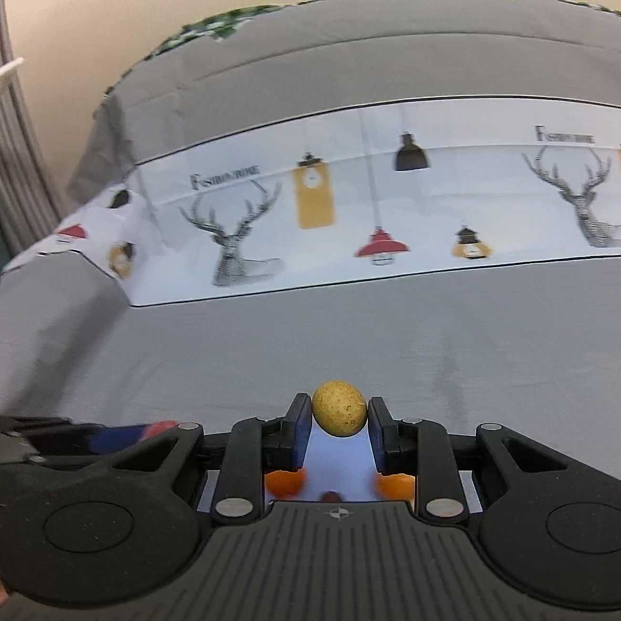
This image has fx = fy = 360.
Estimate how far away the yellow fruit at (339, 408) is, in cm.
14.8
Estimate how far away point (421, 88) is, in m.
0.49
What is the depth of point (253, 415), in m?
0.35
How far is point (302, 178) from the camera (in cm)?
56.4
